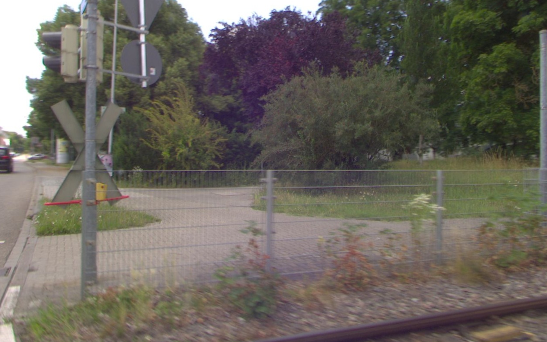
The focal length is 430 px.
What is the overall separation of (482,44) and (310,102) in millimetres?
13787

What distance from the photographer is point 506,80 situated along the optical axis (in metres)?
24.3

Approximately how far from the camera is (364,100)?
504 inches

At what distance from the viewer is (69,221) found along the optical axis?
8.32 metres

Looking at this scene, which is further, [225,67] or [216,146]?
[225,67]

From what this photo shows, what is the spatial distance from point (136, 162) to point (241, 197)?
5453 millimetres

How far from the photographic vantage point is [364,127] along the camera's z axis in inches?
473

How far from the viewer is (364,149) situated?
1292 cm

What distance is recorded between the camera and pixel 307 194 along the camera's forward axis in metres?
13.2

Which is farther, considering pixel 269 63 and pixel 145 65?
pixel 269 63

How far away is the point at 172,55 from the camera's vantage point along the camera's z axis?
3278 centimetres

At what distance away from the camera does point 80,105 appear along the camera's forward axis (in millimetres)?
31023

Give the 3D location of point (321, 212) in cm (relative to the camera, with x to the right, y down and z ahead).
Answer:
(117, 96, 1056)

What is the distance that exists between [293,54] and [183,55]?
16174 millimetres

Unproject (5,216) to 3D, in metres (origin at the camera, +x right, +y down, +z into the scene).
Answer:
(-6.10, 1.00, 9.49)

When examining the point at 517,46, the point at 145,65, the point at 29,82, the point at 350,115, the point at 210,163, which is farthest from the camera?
the point at 29,82

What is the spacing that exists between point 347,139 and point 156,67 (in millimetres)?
7453

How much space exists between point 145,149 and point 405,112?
9.98m

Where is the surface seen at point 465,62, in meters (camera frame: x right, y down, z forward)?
(11.11, -6.08, 24.96)

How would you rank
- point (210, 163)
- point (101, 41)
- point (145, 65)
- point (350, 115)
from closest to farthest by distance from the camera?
point (101, 41)
point (145, 65)
point (350, 115)
point (210, 163)

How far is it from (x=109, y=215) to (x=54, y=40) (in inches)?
191

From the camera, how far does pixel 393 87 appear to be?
42.2 feet

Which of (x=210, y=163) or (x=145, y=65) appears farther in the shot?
(x=210, y=163)
